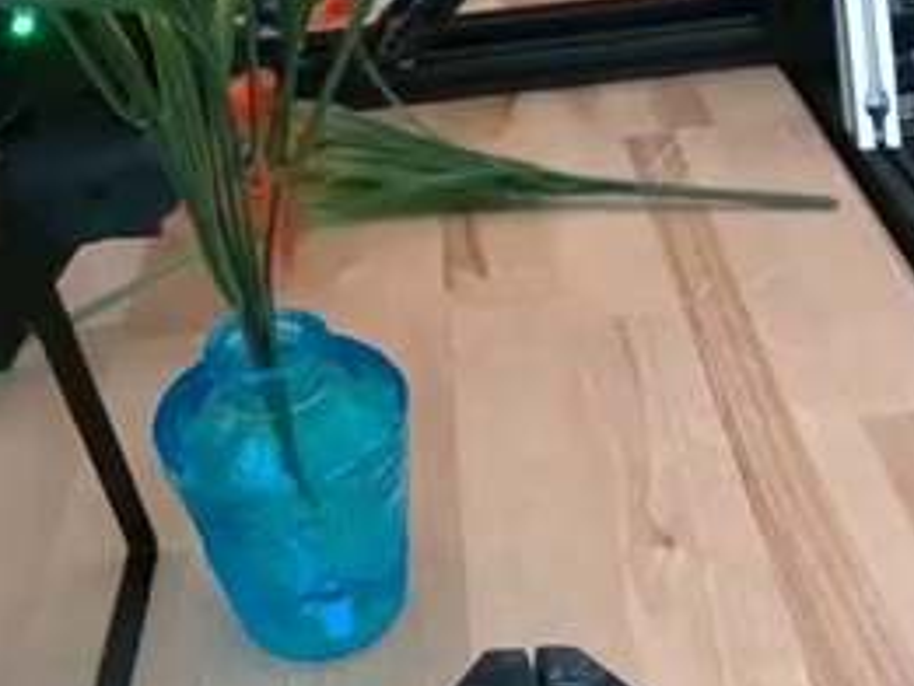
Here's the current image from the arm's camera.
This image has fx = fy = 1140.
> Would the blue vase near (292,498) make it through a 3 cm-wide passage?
No
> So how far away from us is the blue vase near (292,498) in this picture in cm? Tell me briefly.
Approximately 30.0 cm.
